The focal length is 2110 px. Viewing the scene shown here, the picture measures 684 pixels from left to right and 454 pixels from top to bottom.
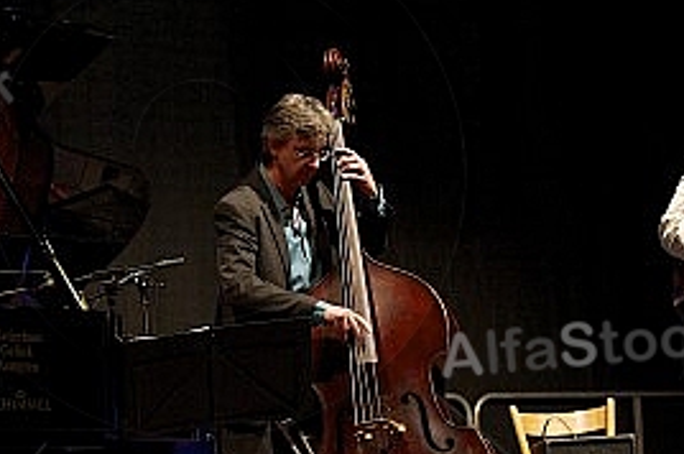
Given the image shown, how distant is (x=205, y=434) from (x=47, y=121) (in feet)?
9.79

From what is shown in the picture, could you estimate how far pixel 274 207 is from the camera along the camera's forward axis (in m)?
6.38

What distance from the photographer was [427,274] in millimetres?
9513

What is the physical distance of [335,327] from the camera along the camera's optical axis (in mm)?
5848

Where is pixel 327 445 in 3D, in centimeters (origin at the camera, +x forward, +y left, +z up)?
(583, 4, -60)

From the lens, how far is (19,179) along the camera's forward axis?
6.34 m

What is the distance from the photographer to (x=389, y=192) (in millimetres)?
9424

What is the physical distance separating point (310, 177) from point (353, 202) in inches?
7.0

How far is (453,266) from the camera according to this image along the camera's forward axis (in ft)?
31.4

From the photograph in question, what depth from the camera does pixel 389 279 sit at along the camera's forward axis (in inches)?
239

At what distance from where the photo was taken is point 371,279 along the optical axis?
607cm

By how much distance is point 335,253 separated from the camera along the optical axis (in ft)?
20.5

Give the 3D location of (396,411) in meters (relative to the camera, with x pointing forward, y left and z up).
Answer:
(5.89, -0.15, -0.51)

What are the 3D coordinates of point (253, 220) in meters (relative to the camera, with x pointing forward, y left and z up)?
(6.30, 0.26, 0.02)
